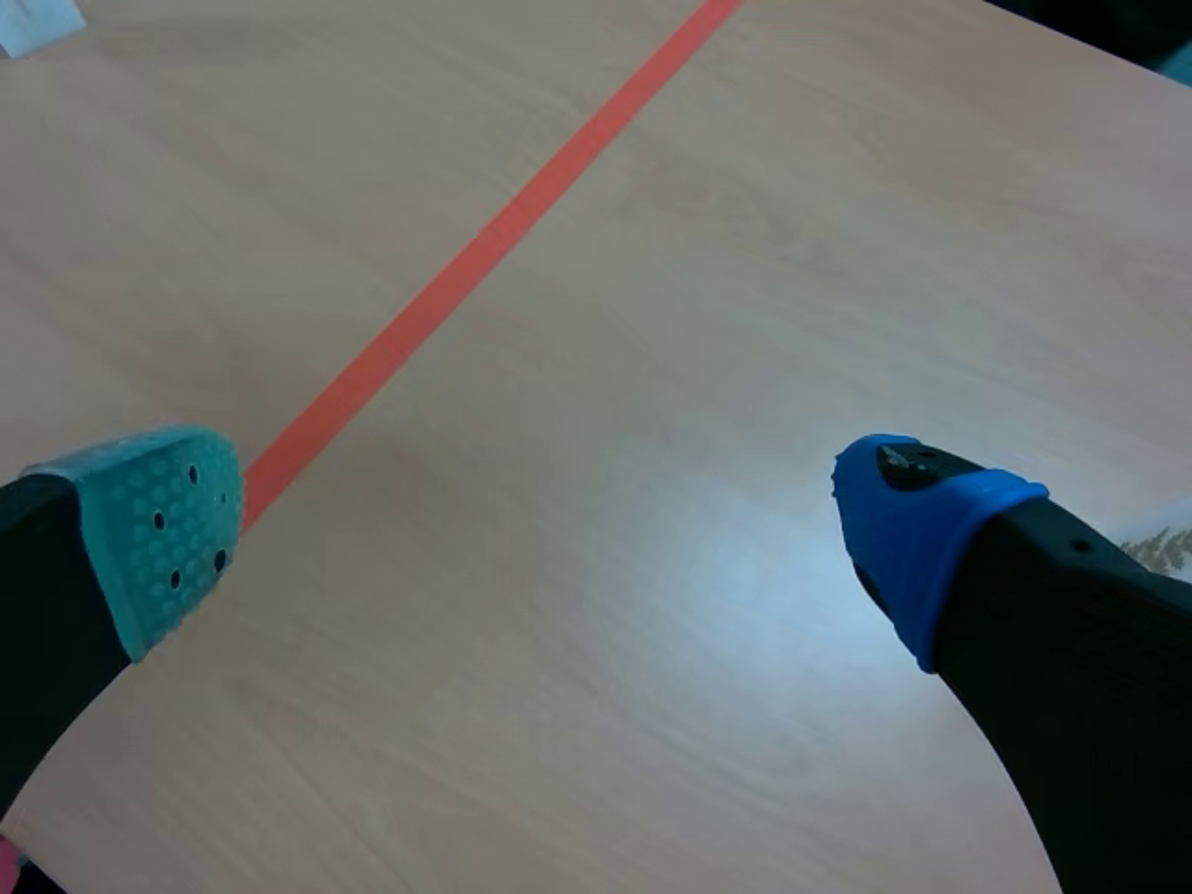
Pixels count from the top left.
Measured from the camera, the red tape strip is 12.6 inches away.
